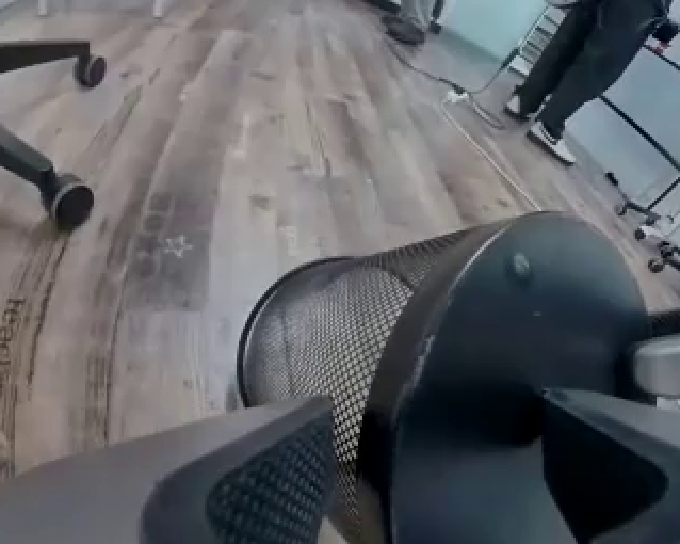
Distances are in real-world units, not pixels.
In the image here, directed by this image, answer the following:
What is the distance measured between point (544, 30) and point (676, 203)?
2211 millimetres

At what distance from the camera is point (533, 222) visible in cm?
9.0

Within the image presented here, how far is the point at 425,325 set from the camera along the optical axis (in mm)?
79

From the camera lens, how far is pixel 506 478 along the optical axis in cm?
8.0

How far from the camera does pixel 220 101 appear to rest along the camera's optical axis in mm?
676

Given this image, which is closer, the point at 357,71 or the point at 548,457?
the point at 548,457

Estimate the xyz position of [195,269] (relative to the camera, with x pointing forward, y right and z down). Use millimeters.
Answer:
(430, -190, -1)

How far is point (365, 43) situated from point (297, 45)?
0.50m

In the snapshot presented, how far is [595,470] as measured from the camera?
0.05m

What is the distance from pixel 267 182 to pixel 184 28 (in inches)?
29.82

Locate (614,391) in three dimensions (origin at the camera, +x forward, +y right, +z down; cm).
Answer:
(10.3, 11.5, 5.7)

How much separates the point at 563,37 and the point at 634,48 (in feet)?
1.19

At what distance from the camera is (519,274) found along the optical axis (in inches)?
3.37

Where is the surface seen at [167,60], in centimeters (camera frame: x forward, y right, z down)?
(71.5, -46.7, -50.7)

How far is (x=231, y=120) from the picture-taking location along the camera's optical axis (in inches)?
25.46

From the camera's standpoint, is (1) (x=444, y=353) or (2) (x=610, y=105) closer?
(1) (x=444, y=353)

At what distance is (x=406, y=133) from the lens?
86.9 cm

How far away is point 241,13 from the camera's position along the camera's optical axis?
1.08m

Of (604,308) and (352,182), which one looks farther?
(352,182)

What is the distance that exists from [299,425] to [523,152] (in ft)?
4.79

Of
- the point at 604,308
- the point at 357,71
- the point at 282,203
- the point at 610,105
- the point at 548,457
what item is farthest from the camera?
the point at 610,105

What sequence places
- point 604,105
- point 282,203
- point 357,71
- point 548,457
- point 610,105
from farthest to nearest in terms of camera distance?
point 604,105, point 610,105, point 357,71, point 282,203, point 548,457

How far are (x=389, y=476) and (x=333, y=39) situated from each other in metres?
1.56
